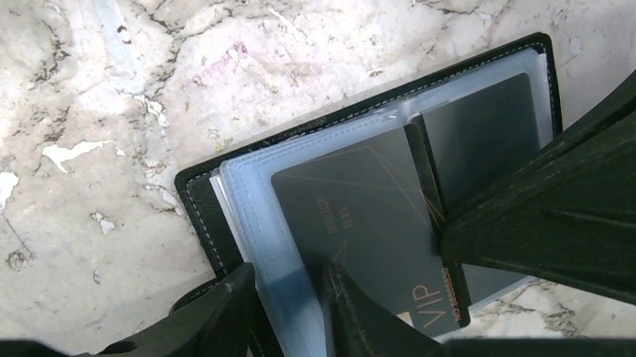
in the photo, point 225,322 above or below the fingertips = below
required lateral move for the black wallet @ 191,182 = left
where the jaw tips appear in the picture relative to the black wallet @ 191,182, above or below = below
